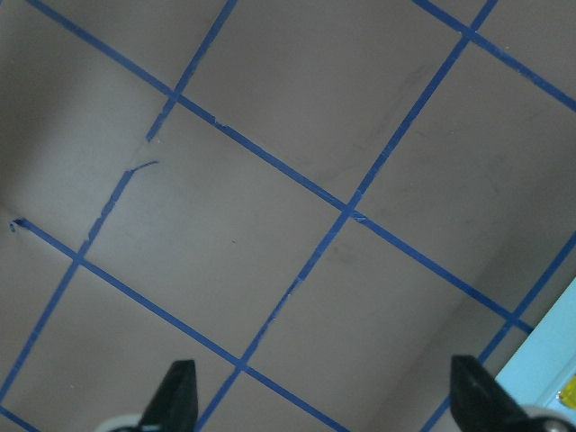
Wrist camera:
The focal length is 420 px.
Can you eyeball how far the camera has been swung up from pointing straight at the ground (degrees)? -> 9°.
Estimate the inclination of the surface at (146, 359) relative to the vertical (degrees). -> 90°.
